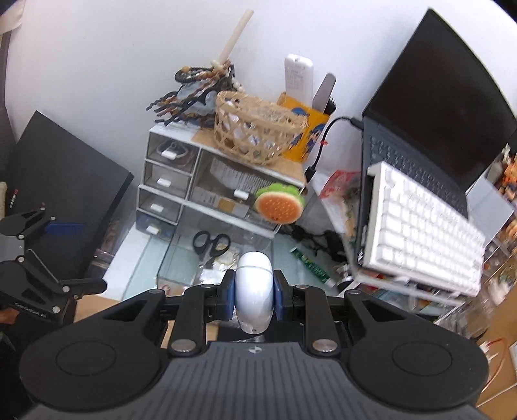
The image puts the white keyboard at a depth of 270 millimeters.
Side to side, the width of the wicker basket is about 99 millimeters.
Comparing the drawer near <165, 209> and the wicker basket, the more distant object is the drawer.
